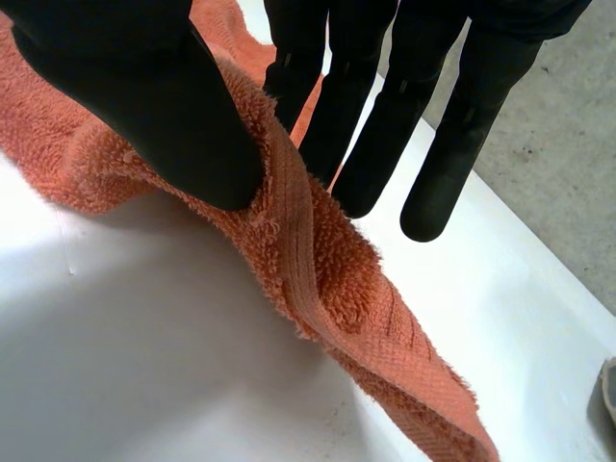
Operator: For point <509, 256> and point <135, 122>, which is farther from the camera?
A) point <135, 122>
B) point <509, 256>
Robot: B
